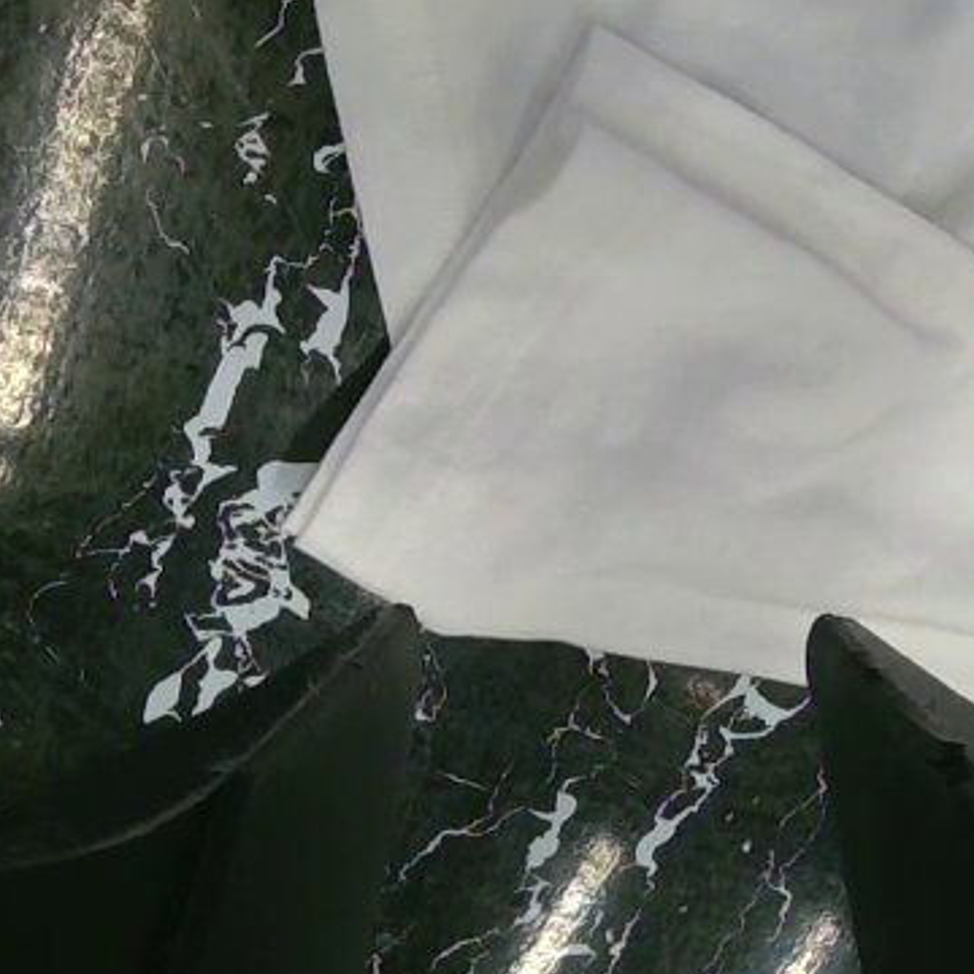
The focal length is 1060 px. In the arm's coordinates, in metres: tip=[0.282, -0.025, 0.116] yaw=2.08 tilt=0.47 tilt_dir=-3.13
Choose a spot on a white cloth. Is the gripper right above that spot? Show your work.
White cloth: pixel (932, 6)
Spot straight below the gripper: (511, 394)
Error right in the picture ~ 0.093 m
Error up in the picture ~ 0.080 m
Picture right, in the arm's axes = (cos(yaw), sin(yaw)) = (cos(2.08), sin(2.08)) = (-0.487, 0.873)
Picture up, in the arm's axes = (-sin(yaw), cos(yaw)) = (-0.873, -0.487)
Move = error right * picture right + error up * picture up = 0.093 * (-0.487, 0.873) + 0.080 * (-0.873, -0.487) = (-0.115, 0.042) m
Target = tip + move = (0.282, -0.025) + (-0.115, 0.042) = (0.167, 0.017) m
Length of the move = sqrt((-0.115)**2 + 0.042**2) = 0.122 m
Lined up (within 0.02 m)? 0.122 >= 0.02, so no
